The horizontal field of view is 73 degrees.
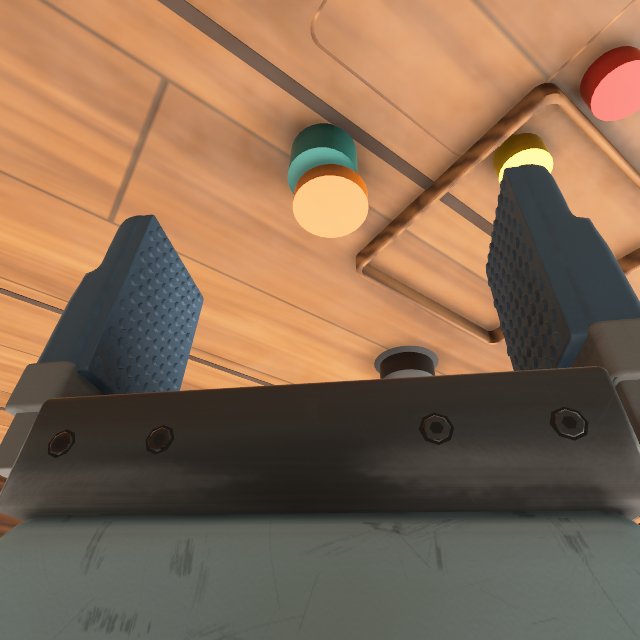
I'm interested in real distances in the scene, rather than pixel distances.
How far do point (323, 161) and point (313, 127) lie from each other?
2.7cm

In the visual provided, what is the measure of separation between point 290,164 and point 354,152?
0.138ft

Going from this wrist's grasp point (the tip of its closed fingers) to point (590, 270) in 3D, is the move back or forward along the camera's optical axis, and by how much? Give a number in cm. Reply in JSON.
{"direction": "back", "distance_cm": 4.8}

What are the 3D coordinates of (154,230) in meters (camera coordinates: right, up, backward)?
(-0.047, 0.025, -0.122)

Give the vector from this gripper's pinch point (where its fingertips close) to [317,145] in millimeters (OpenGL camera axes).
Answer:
(-4, 80, -124)

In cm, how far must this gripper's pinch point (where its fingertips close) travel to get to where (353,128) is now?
17.2

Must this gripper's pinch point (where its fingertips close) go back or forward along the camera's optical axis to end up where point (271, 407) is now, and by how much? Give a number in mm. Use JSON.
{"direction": "back", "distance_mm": 61}

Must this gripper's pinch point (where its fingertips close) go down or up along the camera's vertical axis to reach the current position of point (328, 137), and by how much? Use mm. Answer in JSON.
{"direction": "up", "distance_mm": 87}

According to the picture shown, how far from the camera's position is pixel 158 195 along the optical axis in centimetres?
31.6

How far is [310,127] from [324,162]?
29mm

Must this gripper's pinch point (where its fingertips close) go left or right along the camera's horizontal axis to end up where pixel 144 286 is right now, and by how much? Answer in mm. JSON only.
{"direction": "left", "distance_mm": 49}

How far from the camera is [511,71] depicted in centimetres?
24.1

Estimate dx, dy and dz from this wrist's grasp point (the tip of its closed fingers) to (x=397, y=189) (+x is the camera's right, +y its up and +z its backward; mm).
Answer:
(53, 70, -176)

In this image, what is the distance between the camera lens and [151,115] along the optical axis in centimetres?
26.8

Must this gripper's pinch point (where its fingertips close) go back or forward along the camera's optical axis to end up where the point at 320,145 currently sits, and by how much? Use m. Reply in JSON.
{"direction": "forward", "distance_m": 0.123}

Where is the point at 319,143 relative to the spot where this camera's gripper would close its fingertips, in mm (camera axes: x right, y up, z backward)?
(-3, 82, -125)

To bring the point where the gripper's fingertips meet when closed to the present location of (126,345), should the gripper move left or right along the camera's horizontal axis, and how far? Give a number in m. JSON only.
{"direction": "left", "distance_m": 0.049}

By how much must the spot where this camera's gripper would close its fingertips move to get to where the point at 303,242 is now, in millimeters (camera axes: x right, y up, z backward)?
(-16, 40, -218)

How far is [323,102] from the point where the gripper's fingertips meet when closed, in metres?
0.17

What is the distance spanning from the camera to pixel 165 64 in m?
0.24
